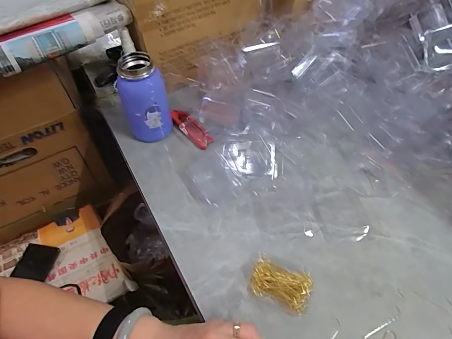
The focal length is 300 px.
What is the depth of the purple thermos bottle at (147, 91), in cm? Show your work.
Endpoints: (130, 52), (159, 140)
Actual span: about 15.7 cm
Apparent span = sqrt((159 - 130)^2 + (140 - 52)^2) = 93 px
Depth = focal length * actual span / apparent span = 300 * 15.7 / 93 = 50.6 cm
